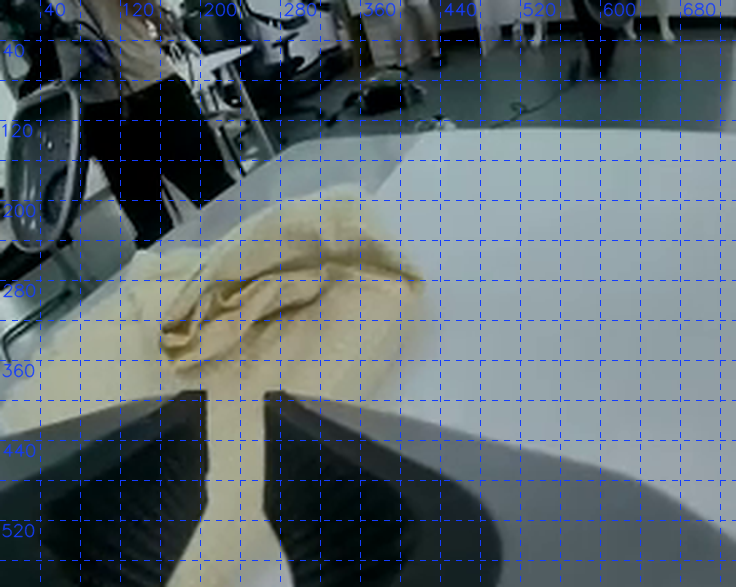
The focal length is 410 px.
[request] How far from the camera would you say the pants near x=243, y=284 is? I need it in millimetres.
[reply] Its depth is about 265 millimetres.
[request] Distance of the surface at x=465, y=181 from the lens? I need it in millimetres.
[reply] It's 398 millimetres away.
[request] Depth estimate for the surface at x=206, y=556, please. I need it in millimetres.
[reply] The camera is 183 millimetres from the surface at x=206, y=556.
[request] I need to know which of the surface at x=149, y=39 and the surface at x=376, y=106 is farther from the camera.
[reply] That would be the surface at x=376, y=106.
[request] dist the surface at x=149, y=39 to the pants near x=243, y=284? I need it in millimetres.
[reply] Approximately 1006 millimetres.
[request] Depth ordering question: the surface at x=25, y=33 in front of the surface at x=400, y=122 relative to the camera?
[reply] Yes.
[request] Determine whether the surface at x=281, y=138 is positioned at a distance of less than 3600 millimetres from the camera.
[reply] Yes.
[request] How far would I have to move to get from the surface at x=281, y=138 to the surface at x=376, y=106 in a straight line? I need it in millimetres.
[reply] Close to 663 millimetres.
